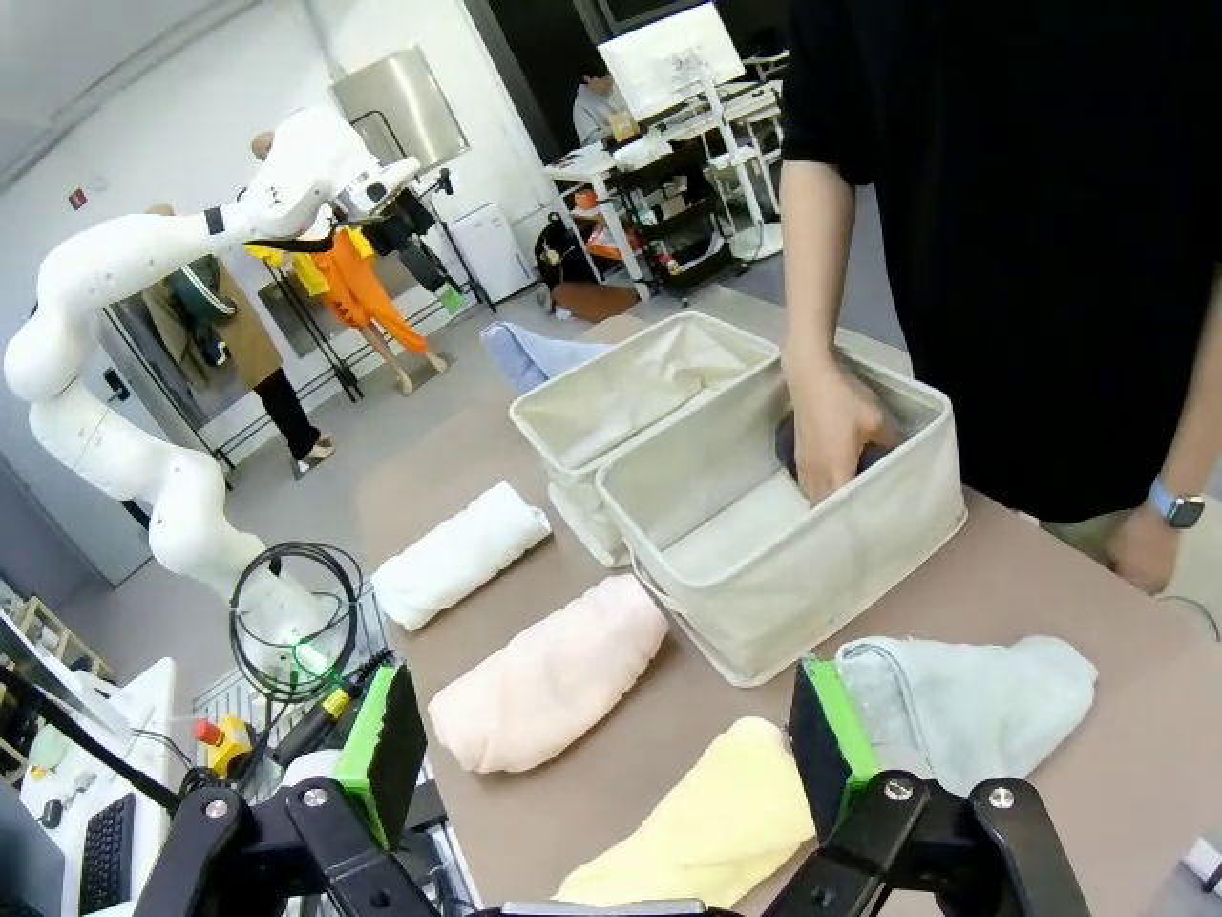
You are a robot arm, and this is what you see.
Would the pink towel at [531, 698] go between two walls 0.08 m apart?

no

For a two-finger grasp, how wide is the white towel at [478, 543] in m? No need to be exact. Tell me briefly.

Approximately 0.09 m.

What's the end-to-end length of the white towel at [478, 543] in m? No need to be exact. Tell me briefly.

0.21 m.

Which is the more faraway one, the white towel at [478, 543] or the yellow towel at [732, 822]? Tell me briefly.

The white towel is farther.

